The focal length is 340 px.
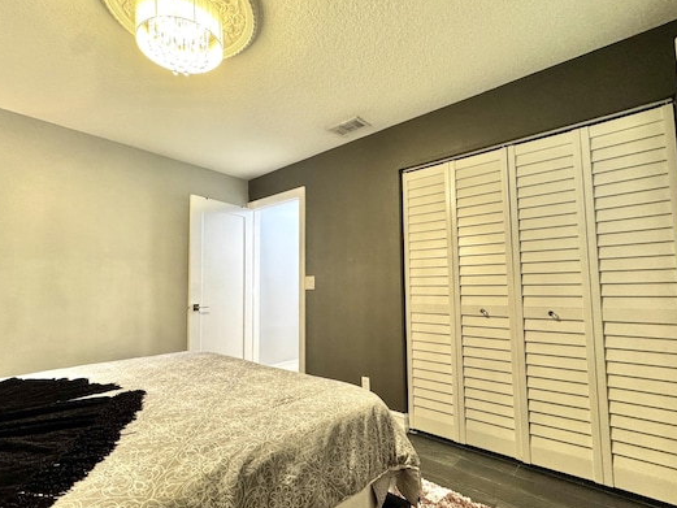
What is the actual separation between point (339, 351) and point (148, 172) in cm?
246

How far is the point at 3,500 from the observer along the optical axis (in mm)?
634

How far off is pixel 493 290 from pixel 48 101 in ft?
10.9

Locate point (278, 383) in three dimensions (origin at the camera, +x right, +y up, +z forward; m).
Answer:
(-0.28, -0.59, 1.50)

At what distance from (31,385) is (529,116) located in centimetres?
307

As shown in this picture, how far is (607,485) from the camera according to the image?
1.86 m

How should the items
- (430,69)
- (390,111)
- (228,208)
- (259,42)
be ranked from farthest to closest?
1. (228,208)
2. (390,111)
3. (430,69)
4. (259,42)

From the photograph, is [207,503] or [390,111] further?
[390,111]

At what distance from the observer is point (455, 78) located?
7.41 ft

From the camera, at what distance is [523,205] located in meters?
2.23

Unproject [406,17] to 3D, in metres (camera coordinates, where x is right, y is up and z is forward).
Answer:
(0.32, 1.16, 1.73)

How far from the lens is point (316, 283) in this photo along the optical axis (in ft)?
10.9

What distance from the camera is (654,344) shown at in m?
1.80

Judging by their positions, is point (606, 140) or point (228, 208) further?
point (228, 208)

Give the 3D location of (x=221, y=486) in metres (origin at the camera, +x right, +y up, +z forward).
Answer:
(-0.29, -0.57, 0.80)

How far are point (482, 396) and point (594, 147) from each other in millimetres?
1640

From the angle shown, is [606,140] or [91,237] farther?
[91,237]

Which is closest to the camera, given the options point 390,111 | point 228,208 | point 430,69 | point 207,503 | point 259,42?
point 207,503

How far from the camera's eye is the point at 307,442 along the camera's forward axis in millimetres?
1044

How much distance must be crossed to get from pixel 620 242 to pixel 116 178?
3659 mm

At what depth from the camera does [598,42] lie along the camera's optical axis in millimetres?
2007

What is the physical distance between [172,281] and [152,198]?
0.82 m

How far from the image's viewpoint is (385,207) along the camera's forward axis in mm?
2897
